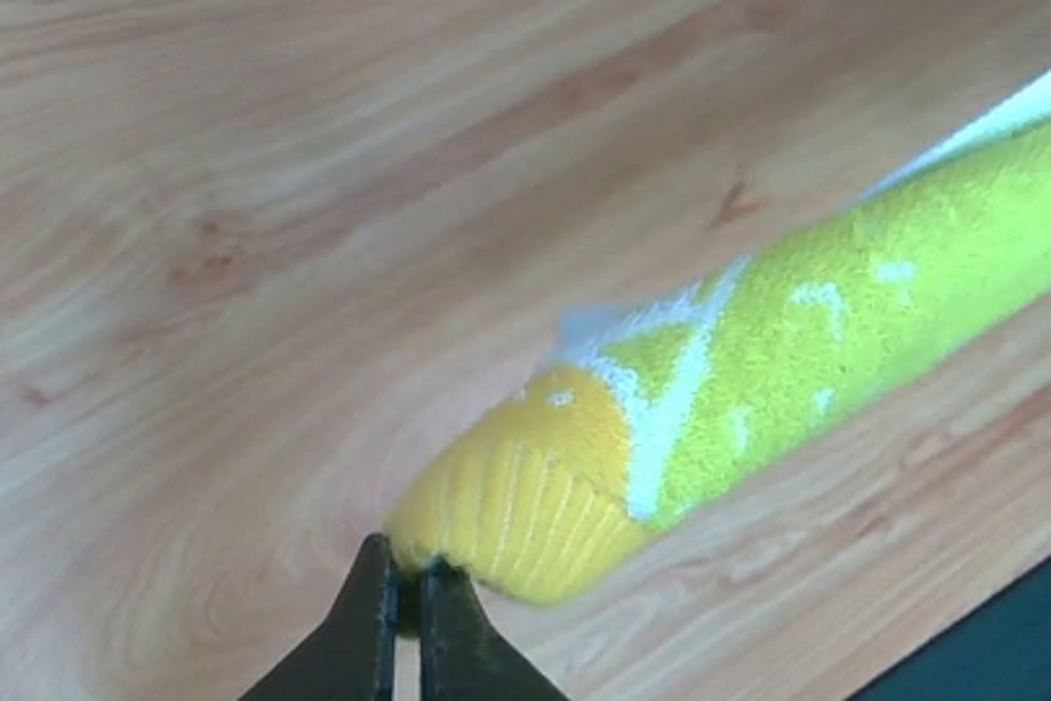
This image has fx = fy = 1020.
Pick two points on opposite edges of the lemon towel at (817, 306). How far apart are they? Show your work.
Physical size ≈ 2.8 cm
Opposite edges: (779, 242), (873, 397)
Size in the image = √((873 - 779)² + (397 - 242)²) = 181 px
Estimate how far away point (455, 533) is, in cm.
13.3
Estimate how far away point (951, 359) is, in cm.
41.8
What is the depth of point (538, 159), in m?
0.364
